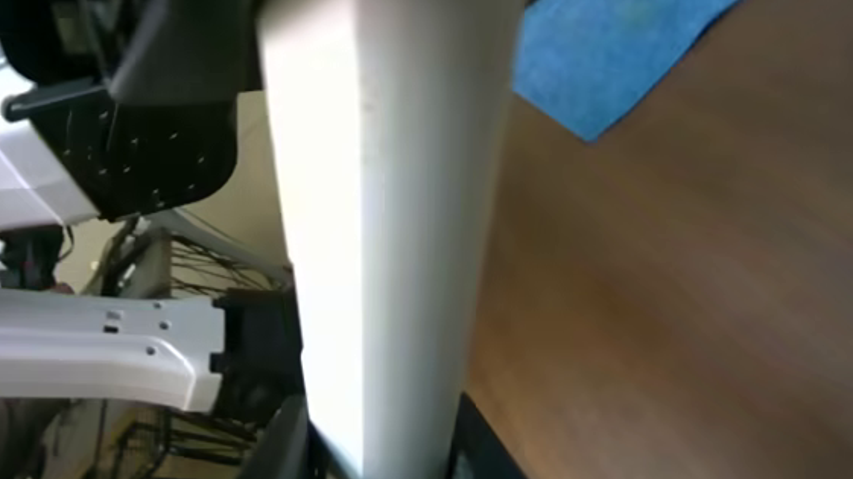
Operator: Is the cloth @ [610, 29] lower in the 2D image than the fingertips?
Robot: No.
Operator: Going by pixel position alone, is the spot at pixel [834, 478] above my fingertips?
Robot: No.
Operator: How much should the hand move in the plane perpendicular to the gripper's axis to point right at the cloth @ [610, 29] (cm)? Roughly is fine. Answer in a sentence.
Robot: In its own frame, the gripper should go toward the cloth @ [610, 29] by 20cm to the right and 4cm up.
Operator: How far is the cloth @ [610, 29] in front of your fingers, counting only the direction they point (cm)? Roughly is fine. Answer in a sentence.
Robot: To be level with the cloth @ [610, 29], the gripper must still advance 40cm.
